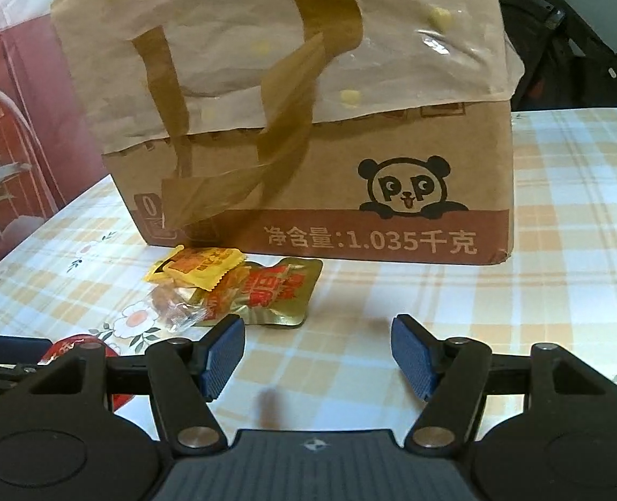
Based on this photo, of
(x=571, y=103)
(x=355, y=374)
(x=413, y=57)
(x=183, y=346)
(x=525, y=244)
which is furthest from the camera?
(x=571, y=103)

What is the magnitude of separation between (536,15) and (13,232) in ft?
4.475

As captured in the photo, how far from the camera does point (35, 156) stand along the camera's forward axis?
0.511 meters

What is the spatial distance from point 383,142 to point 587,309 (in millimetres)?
126

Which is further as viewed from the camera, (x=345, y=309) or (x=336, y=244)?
(x=336, y=244)

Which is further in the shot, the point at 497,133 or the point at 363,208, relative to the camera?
the point at 363,208

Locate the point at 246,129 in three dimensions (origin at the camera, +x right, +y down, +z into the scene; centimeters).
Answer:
(-3.3, -6.3, 20.2)

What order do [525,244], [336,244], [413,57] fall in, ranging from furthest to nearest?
[336,244] → [525,244] → [413,57]

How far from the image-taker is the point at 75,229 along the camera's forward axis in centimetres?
42.8

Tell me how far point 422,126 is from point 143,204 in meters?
0.221

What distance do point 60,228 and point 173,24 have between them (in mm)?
379

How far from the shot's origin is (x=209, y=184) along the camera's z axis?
0.236 metres

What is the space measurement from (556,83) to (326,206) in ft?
3.842

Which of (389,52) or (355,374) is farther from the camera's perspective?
(355,374)

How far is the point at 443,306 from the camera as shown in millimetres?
185

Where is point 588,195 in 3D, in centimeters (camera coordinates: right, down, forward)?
(18.2, -3.3, 21.3)

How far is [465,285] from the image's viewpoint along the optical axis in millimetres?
191

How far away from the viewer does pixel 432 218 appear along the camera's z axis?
193mm

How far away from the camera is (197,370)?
0.294 ft

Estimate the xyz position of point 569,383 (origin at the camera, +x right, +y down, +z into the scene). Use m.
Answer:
(0.057, 0.031, 0.071)

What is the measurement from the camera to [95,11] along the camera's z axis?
0.629 feet

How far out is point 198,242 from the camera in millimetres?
290

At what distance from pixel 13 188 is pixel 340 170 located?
55.1 cm
